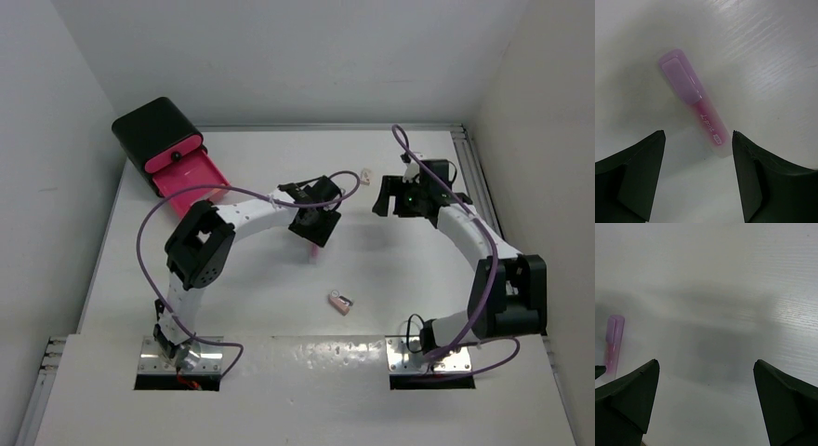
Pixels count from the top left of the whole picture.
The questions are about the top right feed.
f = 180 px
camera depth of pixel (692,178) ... 21.8 centimetres
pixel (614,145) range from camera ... 19.0 centimetres
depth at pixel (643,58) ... 15.1 centimetres
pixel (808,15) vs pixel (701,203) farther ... Pixel (701,203)
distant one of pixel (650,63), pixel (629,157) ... Pixel (650,63)
